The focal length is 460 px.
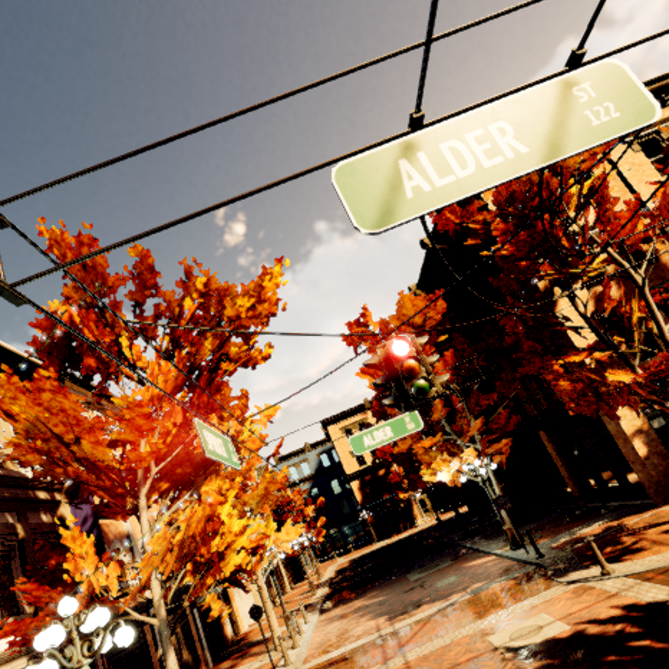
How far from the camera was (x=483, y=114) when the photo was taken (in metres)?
2.66

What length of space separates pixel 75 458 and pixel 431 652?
8898 millimetres

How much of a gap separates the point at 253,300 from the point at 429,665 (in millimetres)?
9308

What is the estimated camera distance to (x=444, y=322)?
1995 cm

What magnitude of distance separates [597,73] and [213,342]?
9744 mm

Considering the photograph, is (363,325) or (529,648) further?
(363,325)

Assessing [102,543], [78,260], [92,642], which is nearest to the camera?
[78,260]

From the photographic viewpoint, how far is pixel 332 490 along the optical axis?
62271 mm

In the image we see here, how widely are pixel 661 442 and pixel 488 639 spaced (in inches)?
371

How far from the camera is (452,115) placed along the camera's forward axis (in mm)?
2704

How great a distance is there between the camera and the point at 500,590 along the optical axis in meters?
12.4

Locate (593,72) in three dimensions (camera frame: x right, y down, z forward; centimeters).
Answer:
(141, -141, 274)

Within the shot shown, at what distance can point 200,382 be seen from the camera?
11116 millimetres

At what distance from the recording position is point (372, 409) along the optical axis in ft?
84.3

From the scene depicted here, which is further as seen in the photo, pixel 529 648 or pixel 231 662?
pixel 231 662

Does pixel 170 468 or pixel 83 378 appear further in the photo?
pixel 170 468

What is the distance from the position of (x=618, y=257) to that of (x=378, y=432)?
7989 millimetres

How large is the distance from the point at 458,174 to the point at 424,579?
19.6m

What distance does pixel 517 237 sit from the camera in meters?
13.1

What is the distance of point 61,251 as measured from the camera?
1078cm

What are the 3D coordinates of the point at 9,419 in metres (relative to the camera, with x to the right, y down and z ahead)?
(-7.20, 1.92, 9.75)

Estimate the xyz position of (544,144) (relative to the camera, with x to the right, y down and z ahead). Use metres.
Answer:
(1.09, -0.98, 2.57)

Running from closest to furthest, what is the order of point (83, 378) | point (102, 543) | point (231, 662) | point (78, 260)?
point (78, 260), point (83, 378), point (102, 543), point (231, 662)
